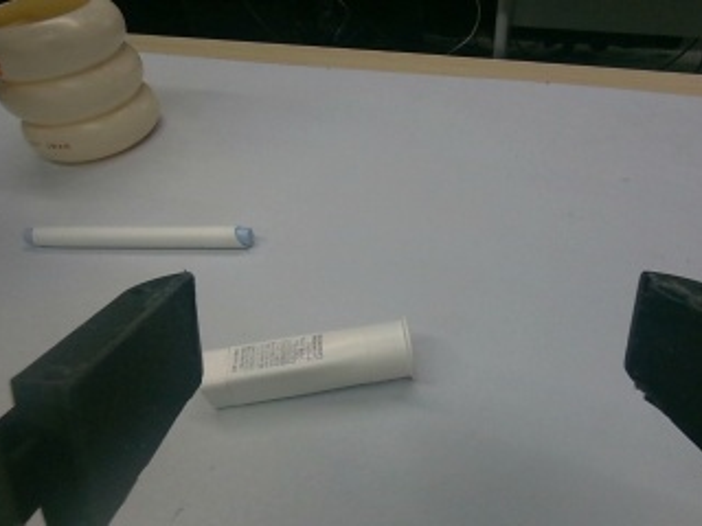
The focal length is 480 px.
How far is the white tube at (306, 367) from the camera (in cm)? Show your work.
Physical size ≈ 2.3 cm
Endpoints: (301, 337), (311, 393)
Size in the image = √((311 − 301)² + (393 − 337)²) = 57 px
Distance = focal length × physical size / size in the image = 480 × 2.3 / 57 = 19.4 cm
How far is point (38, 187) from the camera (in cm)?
34.4
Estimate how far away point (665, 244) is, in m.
0.25
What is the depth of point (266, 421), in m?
0.20
